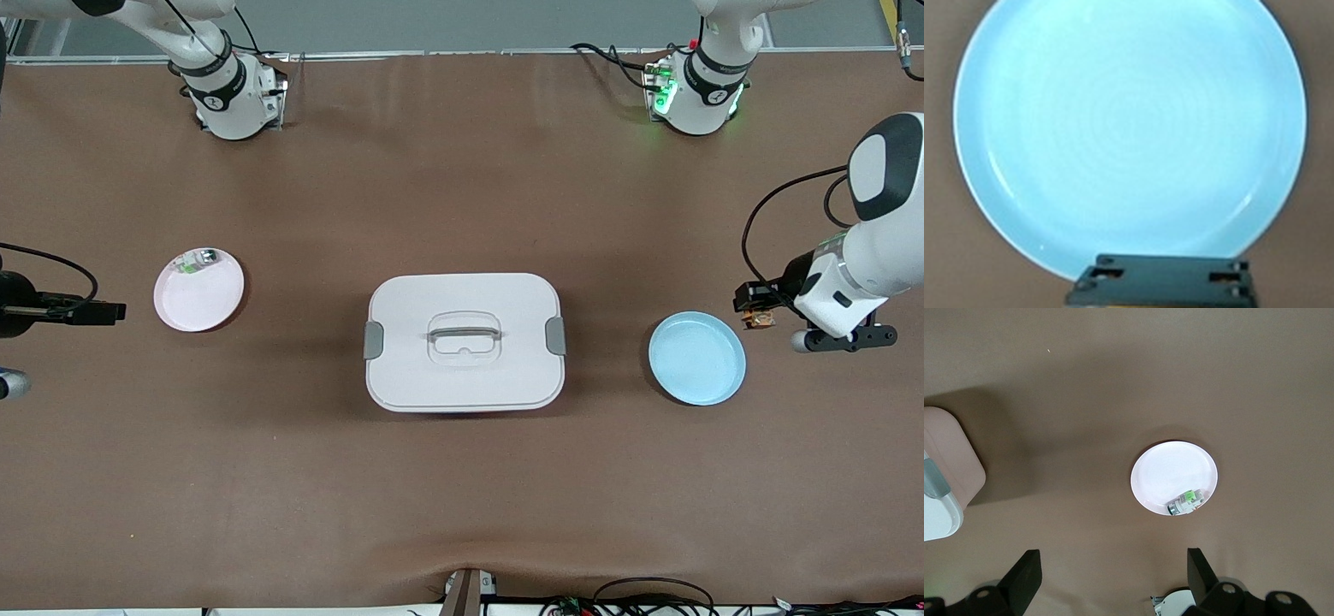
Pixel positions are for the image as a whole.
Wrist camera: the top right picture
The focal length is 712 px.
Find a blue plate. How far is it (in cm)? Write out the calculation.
Location: (1132, 113)
Opposite edges: (954, 130), (1302, 82)
Apparent span = √((1302 - 954)² + (130 - 82)²) = 351 px
Actual span ≈ 18.6 cm
Depth = focal length × actual span / apparent span = 712 × 18.6 / 351 = 37.7 cm
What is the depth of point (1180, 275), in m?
0.151
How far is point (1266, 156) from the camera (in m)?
0.397
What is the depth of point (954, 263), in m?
0.408
